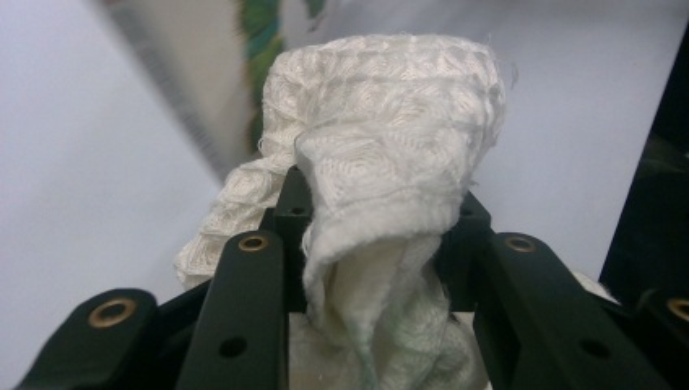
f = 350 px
Q1. Tell me how far it is between the surface at (213, 329) and the bunched white waffle-weave cloth at (390, 153). Use millimeters. Roughly is fine.
A1. 48 millimetres.

Q2. Tell me how far it is between the surface at (173, 236) and the surface at (507, 361). Use millimeters. Roughly is fine.
A2. 165 millimetres.

Q3. Tell me how far it is between the surface at (603, 96) and the surface at (88, 99). Use millimeters. Roughly is fine.
A3. 323 millimetres.

Q4. Tell me how far it is between the surface at (582, 119) and the surface at (86, 106). Use millimeters. Roughly is fine.
A4. 304 millimetres.

Q5. What's the range from the camera to the bunched white waffle-weave cloth at (390, 153), in millimeters? Roughly is fine.
A5. 76 millimetres.

